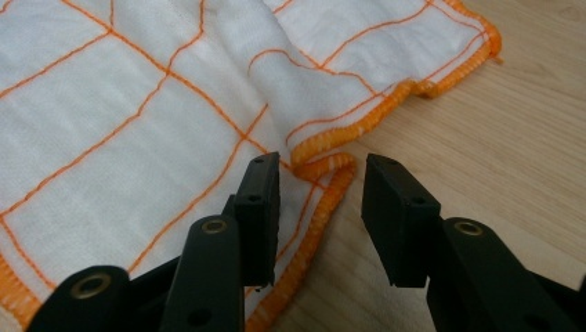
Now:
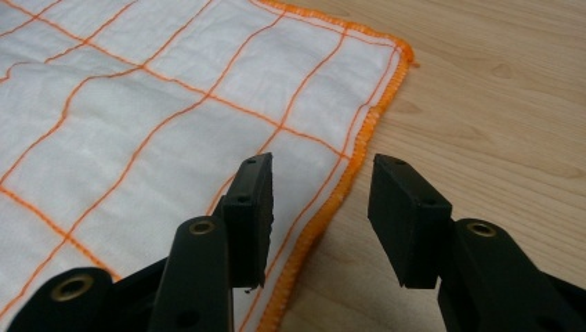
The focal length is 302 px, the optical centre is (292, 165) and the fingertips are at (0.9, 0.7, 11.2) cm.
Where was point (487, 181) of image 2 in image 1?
[551, 114]
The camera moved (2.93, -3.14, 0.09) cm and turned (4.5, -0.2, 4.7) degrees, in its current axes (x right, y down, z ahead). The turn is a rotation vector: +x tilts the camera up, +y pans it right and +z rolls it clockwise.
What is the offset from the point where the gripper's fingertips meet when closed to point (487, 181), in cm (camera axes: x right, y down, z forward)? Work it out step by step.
In image 1: (551, 114)
Lens distortion: small
Corrected for the turn = (551, 114) rotated by (-4.5, 0.2, -4.7) degrees = (545, 117)
Parallax in y = 117 − 181 = -64 px
Pixels from centre = 117 − 165 = -48 px
Depth = (focal length × move down − pixels from centre × move ahead) ÷ parallax = (302 × (-3.14) − (-48) × 0.09) ÷ (-64) = (-948.28 − (-4.32)) ÷ (-64) = -943.96 ÷ (-64) = 14.7 cm
Right of the camera = (x − centre x) × depth ÷ focal length = (487 − 292) × 14.7 ÷ 302 = 9.5 cm
Down from the camera = (y − centre y) × depth ÷ focal length = (181 − 165) × 14.7 ÷ 302 = 0.8 cm
Offset = (right, down, depth) − fingertips = (9.5, 0.8, 14.7) − (0.9, 0.7, 11.2) = (8.6, 0.1, 3.5) cm
Between the fingers? no
